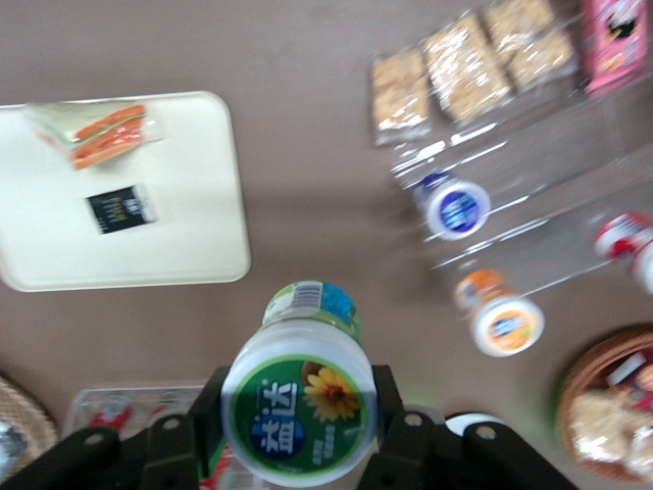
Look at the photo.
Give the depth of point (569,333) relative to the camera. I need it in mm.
614 millimetres
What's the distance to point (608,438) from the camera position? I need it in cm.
62.8 centimetres
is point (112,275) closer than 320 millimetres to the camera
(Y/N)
N
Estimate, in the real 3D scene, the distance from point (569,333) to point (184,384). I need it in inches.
24.9 inches
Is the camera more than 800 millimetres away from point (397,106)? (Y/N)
N
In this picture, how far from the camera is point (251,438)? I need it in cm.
13.2 centimetres
